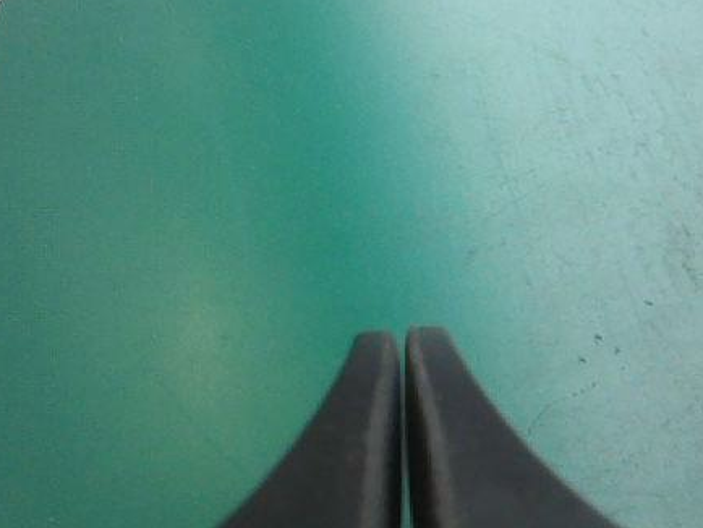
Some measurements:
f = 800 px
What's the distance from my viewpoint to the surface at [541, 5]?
Approx. 509 mm
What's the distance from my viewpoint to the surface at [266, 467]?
Approx. 407 mm
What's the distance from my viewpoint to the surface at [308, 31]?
Approx. 560 mm
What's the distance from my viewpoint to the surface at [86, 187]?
Approx. 543 mm
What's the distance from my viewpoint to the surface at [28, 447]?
Approx. 453 mm
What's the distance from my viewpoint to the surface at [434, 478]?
Approx. 82 mm
